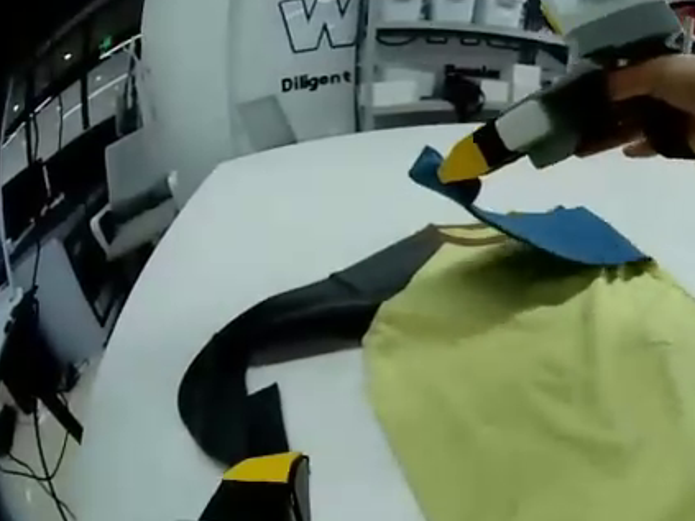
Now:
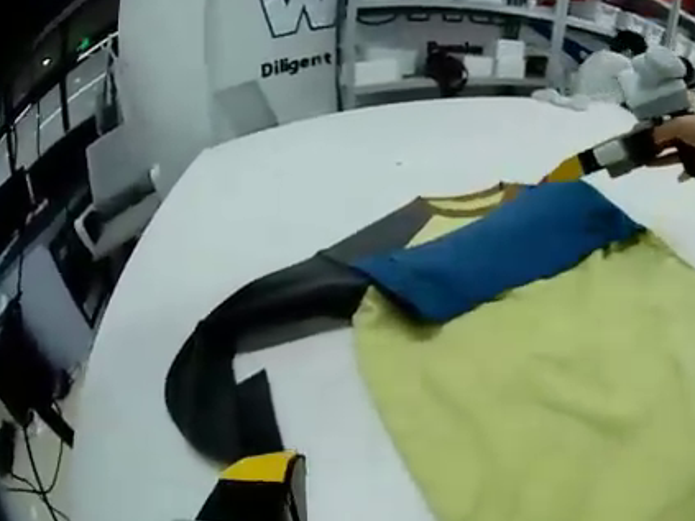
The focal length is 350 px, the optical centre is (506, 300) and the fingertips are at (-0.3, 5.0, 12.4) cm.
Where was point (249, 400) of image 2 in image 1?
[260, 412]
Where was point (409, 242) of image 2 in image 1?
[421, 268]
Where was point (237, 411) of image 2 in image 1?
[247, 421]
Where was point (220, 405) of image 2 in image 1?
[232, 414]
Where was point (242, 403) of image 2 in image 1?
[253, 414]
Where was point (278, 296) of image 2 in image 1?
[291, 315]
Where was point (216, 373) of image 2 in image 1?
[228, 384]
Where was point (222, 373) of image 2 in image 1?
[234, 385]
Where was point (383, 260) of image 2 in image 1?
[394, 284]
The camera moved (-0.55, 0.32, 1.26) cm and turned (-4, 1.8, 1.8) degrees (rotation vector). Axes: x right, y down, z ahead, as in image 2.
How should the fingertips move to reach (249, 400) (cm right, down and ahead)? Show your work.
Same point in image 1: (260, 412)
Lens distortion: too large to triangulate
Depth ~ 18.5 cm
Right of the camera ~ -17.7 cm
Down from the camera ~ 6.9 cm
Offset = (right, down, depth) - fingertips = (-17.7, 6.9, 18.5) - (-0.3, 5.0, 12.4) = (-17.4, 1.9, 6.1) cm
Between the fingers? no
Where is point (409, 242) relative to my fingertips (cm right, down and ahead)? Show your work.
Same point in image 1: (421, 268)
Lens distortion: small
Corrected for the turn = (421, 268) rotated by (4, -1.8, -1.8) degrees = (407, 246)
Shift in y = 246 - 242 = 4 px, too small to triangulate
Depth ~ 34.2 cm
Right of the camera ~ -9.8 cm
Down from the camera ~ -5.9 cm
Offset = (right, down, depth) - fingertips = (-9.8, -5.9, 34.2) - (-0.3, 5.0, 12.4) = (-9.5, -10.9, 21.8) cm
Between the fingers? no
